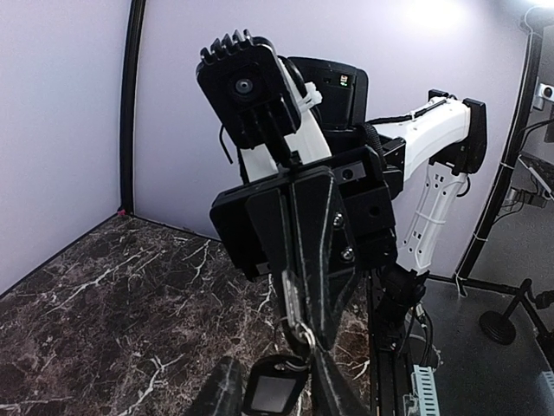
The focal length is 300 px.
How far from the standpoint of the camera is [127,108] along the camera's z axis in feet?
2.434

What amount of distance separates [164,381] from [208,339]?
0.113 metres

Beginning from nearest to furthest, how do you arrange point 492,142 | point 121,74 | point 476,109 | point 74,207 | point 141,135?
point 476,109 < point 492,142 < point 74,207 < point 121,74 < point 141,135

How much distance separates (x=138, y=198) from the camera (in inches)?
34.32

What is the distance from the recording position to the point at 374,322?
1.803 ft

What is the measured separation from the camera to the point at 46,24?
0.400 meters

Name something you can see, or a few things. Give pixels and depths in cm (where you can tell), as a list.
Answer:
- keyring (300,338)
- black tag (275,392): 9.3 cm

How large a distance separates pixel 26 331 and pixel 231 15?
799 mm

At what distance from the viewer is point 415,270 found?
46.6 cm

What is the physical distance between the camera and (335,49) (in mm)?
594

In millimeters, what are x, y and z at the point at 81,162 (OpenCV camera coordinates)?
(-475, -118, 640)

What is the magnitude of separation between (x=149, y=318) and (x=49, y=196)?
374mm

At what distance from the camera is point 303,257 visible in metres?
0.114

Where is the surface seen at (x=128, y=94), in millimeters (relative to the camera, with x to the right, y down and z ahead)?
(-396, -319, 725)

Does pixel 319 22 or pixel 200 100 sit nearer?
pixel 319 22

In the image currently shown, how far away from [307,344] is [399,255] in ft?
1.508

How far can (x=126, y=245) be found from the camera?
2.182ft

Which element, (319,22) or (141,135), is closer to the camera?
(319,22)
